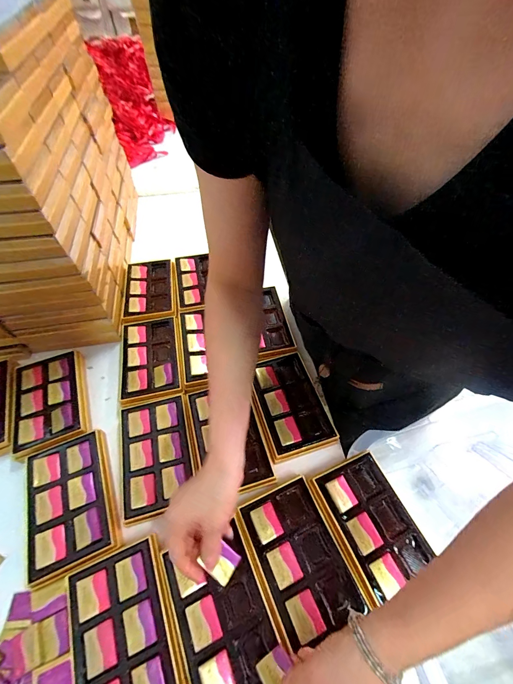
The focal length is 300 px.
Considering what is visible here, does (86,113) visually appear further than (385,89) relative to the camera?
Yes

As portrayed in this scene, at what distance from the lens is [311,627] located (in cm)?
33.1

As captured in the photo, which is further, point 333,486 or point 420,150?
point 333,486

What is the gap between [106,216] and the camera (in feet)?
1.998

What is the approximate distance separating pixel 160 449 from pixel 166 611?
7.25 inches

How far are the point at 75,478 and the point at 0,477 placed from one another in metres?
0.147

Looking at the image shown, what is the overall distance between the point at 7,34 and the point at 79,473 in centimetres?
57.9

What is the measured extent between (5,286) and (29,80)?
0.280 meters

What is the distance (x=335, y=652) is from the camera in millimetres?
254

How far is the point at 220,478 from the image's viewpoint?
0.314 metres

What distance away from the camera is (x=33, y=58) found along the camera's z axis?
42.0 cm

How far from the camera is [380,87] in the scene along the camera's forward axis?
150 mm

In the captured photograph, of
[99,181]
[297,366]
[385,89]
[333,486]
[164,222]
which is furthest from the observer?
[164,222]

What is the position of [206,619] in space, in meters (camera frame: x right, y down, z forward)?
(-0.056, 0.312, 0.336)

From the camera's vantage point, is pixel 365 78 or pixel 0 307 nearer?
pixel 365 78

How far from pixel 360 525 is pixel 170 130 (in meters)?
1.433

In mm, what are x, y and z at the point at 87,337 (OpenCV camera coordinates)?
(-326, -8, 578)

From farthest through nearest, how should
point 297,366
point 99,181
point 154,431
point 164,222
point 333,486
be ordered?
point 164,222
point 99,181
point 297,366
point 154,431
point 333,486

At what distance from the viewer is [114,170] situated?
715 mm

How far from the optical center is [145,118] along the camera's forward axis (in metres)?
1.185

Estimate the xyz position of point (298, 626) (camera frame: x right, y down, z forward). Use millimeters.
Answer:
(47, 317, 332)

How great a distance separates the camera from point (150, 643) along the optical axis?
1.066 ft

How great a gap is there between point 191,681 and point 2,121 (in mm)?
628
